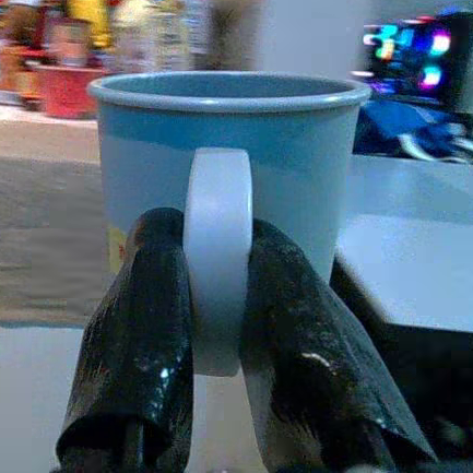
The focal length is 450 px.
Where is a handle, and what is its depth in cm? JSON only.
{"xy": [216, 255], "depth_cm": 7.5}
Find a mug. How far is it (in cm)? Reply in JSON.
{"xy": [233, 166], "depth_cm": 8.9}
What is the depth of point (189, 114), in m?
0.101
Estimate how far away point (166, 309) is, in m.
0.063
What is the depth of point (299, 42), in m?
0.384
